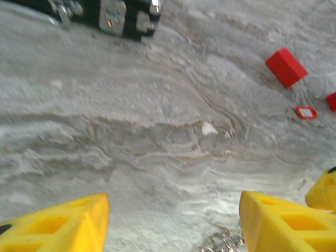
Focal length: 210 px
the small red-and-white key @ (305, 111) distance along gripper axis - 24.9 cm
alignment offset from the gripper axis to the red block @ (286, 67) - Right 18.6 cm, up 1.4 cm
lateral correction for the small red-and-white key @ (305, 111) - Right
